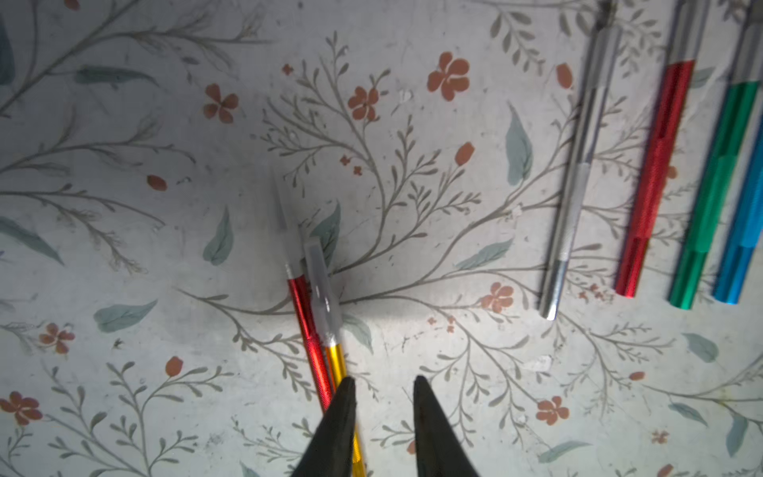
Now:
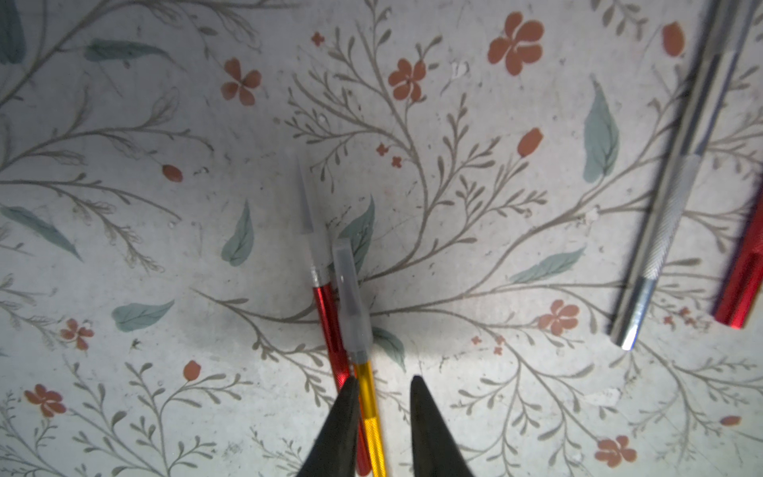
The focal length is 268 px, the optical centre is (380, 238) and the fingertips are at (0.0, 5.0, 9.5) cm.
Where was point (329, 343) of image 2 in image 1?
[304, 331]
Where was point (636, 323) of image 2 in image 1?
[556, 298]
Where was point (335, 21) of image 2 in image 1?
[302, 55]
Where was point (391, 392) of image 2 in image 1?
[361, 372]
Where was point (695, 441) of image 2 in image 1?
[612, 396]
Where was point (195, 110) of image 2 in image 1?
[179, 127]
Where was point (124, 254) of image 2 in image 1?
[108, 258]
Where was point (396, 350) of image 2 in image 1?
[364, 334]
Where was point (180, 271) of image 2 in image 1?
[163, 272]
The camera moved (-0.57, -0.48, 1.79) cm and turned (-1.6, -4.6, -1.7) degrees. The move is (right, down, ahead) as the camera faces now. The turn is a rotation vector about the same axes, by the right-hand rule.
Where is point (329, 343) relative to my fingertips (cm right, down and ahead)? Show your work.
Match in image 1: (304, 331)
Lens distortion: small
Corrected for the turn = (304, 331) rotated by (1.6, 4.6, 1.7) degrees = (325, 319)
Shift in y = 319 - 343 = -24 px
Pixels from centre = 319 - 238 = 81 px
Depth = (focal length * move down - pixels from centre * move ahead) / shift = (268 * (-0.48) - 81 * 1.79) / (-24) = (-128.64 - 144.99) / (-24) = -273.63 / (-24) = 11.4 cm
Right of the camera: about -2.2 cm
Down from the camera: about 4.2 cm
From the fingertips = (right, down, depth) - fingertips = (-2.2, 4.2, 11.4) - (0.0, 5.0, 9.5) = (-2.2, -0.8, 1.9) cm
Between the fingers? no
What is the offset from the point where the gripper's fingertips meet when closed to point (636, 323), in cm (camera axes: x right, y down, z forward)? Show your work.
Match in image 1: (556, 298)
Lens distortion: small
Corrected for the turn = (556, 298) rotated by (1.6, 4.6, 1.7) degrees = (585, 299)
Shift in x = 585 - 636 = -51 px
Pixels from centre = 585 - 380 = 205 px
Depth = (focal length * move right - pixels from centre * move ahead) / shift = (268 * (-0.57) - 205 * 1.79) / (-51) = (-152.76 - 366.95) / (-51) = -519.71 / (-51) = 10.2 cm
Right of the camera = (x - centre x) * depth / focal length = (636 - 380) * 10.2 / 268 = 9.7 cm
Down from the camera = (y - centre y) * depth / focal length = (323 - 238) * 10.2 / 268 = 3.2 cm
From the fingertips = (right, down, depth) - fingertips = (9.7, 3.2, 10.2) - (0.0, 5.0, 9.5) = (9.7, -1.8, 0.7) cm
Between the fingers? no
